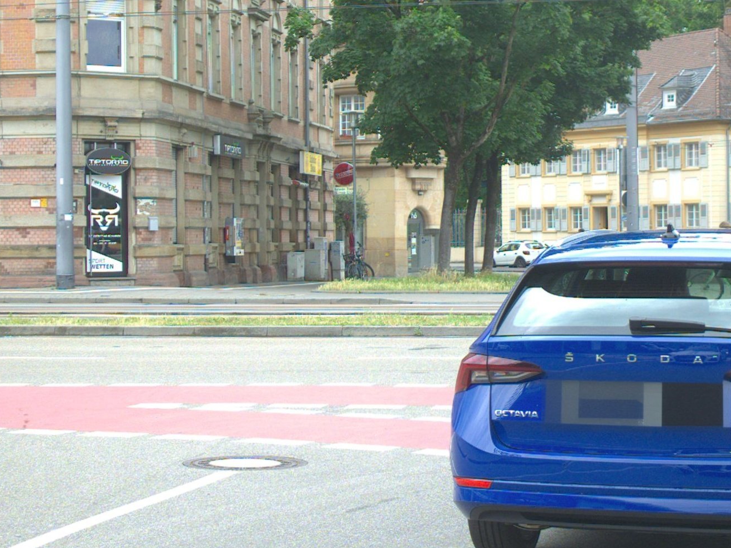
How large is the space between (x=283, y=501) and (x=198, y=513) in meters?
0.62

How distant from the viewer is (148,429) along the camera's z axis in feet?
46.6

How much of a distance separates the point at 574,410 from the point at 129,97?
37037mm

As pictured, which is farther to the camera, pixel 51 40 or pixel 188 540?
pixel 51 40

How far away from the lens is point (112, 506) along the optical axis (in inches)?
403

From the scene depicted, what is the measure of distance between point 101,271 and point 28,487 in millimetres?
32423

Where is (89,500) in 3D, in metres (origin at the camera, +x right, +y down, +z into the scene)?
(-1.52, 1.24, 10.45)

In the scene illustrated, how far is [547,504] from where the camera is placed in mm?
7181

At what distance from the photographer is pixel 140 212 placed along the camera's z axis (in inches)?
1730

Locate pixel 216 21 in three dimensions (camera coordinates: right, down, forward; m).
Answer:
(-3.80, -6.40, 48.36)

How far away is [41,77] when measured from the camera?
42.9m

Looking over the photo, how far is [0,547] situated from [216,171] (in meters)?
39.3

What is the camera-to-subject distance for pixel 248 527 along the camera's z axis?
31.3 feet

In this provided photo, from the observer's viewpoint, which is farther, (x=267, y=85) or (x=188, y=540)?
(x=267, y=85)

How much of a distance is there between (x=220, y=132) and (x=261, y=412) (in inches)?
1338

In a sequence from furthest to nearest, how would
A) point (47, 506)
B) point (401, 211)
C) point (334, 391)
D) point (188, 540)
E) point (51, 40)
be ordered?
1. point (401, 211)
2. point (51, 40)
3. point (334, 391)
4. point (47, 506)
5. point (188, 540)

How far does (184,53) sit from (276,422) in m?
31.5

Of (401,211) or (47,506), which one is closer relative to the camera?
(47,506)

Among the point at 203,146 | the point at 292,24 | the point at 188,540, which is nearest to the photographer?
the point at 188,540

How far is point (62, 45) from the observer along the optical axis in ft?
140

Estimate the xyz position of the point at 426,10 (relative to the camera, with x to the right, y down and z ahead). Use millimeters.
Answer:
(1325, -5674, 41100)

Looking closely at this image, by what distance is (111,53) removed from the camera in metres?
48.6

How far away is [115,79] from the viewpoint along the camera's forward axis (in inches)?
1703
